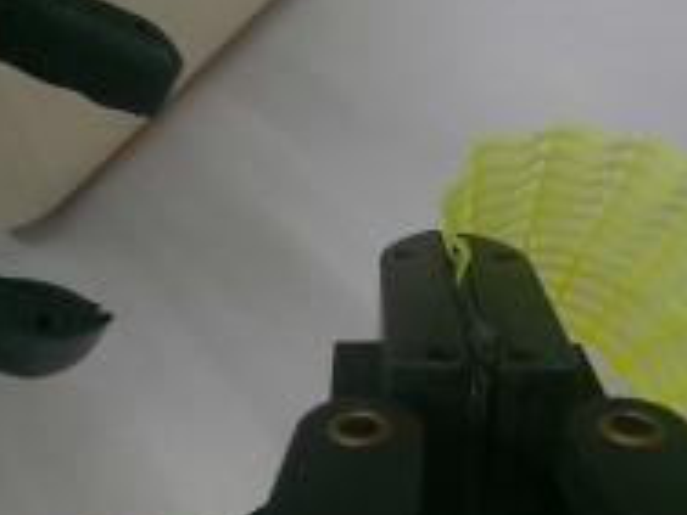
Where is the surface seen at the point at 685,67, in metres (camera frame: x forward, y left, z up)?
(0.214, -0.095, 0.052)

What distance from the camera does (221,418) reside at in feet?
0.753

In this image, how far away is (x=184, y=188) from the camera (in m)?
0.281

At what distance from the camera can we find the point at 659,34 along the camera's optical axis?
0.222 m

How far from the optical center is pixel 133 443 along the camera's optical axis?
0.786 ft

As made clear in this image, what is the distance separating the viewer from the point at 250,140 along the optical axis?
277 mm

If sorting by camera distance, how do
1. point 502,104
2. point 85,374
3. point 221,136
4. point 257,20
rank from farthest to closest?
point 257,20 → point 221,136 → point 85,374 → point 502,104

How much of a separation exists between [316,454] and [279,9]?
0.854 ft

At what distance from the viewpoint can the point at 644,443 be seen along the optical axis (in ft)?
0.221

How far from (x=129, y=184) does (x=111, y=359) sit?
0.069 metres

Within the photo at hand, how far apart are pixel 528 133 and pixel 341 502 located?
0.183 meters

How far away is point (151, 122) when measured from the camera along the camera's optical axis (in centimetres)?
30.5

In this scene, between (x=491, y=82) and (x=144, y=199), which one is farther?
(x=144, y=199)

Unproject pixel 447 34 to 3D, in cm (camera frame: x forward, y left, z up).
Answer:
(25.9, -3.5, 7.3)

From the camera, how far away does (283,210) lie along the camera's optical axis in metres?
0.256

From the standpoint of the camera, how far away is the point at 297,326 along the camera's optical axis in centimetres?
23.2

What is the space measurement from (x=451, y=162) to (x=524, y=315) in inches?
5.99

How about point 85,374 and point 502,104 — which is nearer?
point 502,104

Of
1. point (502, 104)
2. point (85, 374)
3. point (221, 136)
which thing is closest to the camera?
point (502, 104)

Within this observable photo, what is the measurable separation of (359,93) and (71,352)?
150mm

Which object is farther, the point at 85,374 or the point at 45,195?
the point at 45,195

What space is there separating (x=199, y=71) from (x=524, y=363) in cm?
25.4

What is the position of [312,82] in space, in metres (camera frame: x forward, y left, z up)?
(0.277, 0.010, 0.061)
